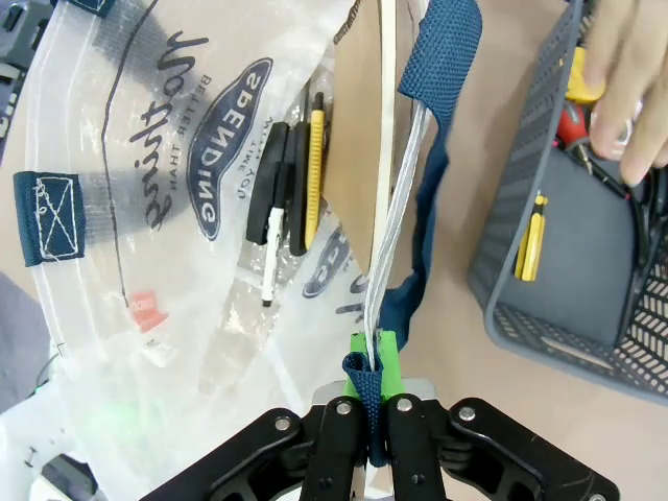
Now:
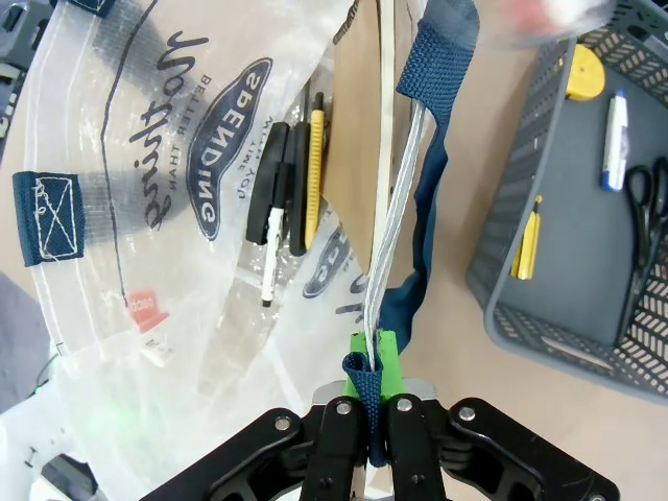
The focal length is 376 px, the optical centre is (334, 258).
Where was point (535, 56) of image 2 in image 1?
[536, 56]
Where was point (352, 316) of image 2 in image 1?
[352, 316]
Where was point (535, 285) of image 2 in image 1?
[536, 285]
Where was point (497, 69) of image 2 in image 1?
[497, 70]
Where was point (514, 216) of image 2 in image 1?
[514, 216]
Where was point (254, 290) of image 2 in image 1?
[254, 290]
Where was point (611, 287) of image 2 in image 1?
[610, 287]
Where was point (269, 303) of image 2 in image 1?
[269, 303]
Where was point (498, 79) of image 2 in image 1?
[498, 80]
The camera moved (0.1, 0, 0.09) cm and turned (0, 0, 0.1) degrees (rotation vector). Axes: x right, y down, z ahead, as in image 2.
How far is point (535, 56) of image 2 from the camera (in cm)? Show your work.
In image 1: (536, 56)
Lens distortion: too large to triangulate
Depth by eye ≈ 31.0 cm
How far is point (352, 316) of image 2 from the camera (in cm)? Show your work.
In image 1: (352, 316)
Lens distortion: small
Corrected for the turn = (352, 316) rotated by (0, 0, -0.1) degrees = (352, 316)
Disparity in x = 352 - 352 = 0 px, too small to triangulate
Depth by eye ≈ 36.4 cm
